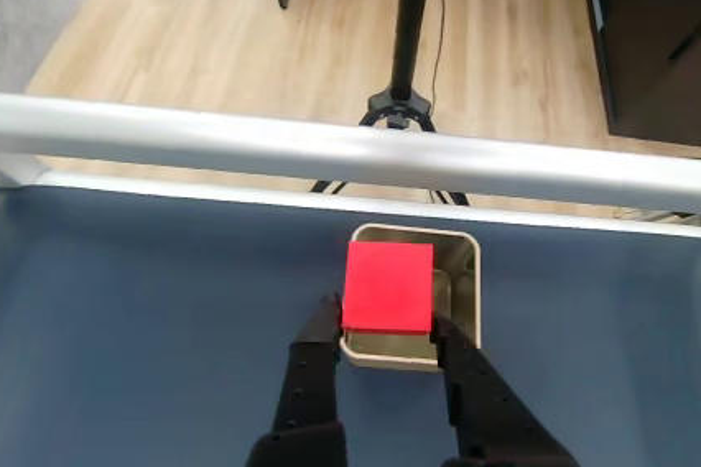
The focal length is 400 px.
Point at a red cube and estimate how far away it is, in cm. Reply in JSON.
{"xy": [387, 286], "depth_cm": 15.0}
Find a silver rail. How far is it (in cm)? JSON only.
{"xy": [380, 148], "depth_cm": 24.3}
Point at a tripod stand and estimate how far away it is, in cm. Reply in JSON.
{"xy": [410, 22], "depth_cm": 43.7}
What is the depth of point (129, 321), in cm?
27.8
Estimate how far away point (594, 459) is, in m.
0.273
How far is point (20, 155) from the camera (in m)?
0.286
